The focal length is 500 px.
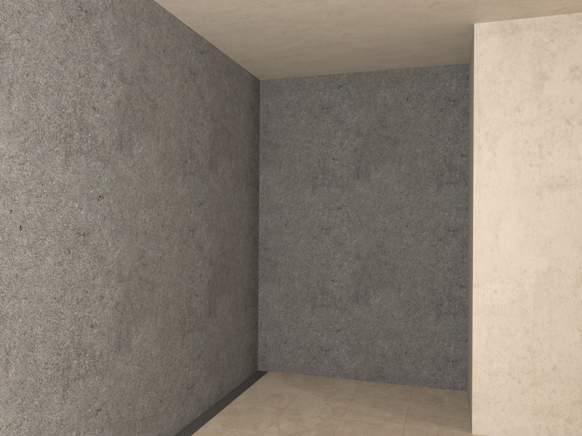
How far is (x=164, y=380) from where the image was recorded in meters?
2.91

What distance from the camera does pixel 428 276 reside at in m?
3.91

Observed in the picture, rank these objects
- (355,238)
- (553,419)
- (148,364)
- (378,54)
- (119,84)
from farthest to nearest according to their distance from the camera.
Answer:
(355,238) > (378,54) > (553,419) > (148,364) > (119,84)

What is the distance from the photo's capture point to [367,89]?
4066 mm

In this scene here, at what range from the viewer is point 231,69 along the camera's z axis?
377 centimetres

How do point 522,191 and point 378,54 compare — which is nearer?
point 522,191

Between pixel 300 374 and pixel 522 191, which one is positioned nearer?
pixel 522 191

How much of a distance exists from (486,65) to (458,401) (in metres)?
2.31

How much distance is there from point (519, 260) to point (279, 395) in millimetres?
1919

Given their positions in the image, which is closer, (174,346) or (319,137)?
(174,346)

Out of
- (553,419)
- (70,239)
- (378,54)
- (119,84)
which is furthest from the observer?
(378,54)

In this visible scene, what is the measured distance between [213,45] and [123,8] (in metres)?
1.03

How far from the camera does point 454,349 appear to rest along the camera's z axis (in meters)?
3.85

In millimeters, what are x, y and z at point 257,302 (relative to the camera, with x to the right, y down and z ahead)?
(-285, 728, 4321)

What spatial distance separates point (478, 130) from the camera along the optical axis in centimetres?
306

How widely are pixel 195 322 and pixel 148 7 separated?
1898 millimetres

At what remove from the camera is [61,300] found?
6.99 feet

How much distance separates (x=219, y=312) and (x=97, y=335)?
131cm

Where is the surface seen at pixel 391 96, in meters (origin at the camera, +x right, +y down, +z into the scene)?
(0.80, -0.96, 4.01)

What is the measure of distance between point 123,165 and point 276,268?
2.02m

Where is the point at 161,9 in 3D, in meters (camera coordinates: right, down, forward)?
(-0.73, -1.18, 2.86)

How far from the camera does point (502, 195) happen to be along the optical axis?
3018 millimetres

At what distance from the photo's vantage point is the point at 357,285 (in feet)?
13.4
